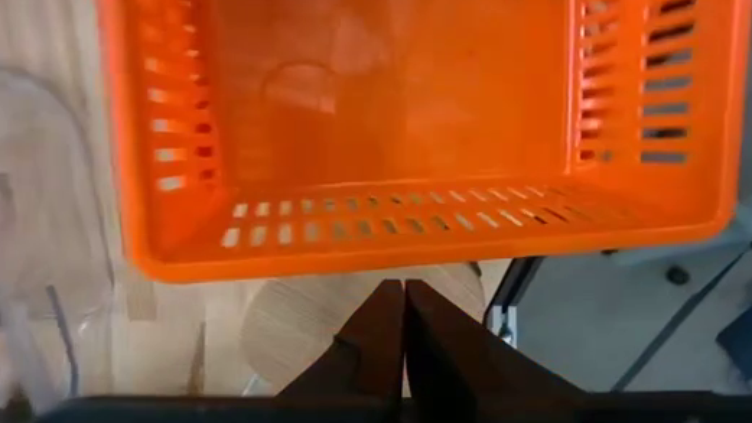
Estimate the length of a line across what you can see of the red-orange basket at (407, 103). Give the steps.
Real span ≈ 19.1 cm
Edges: (114, 119), (742, 119)
Span in the image = 742 - 114 = 628 px
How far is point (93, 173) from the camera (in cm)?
22.4
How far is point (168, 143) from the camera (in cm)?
14.9
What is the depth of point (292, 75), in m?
0.200
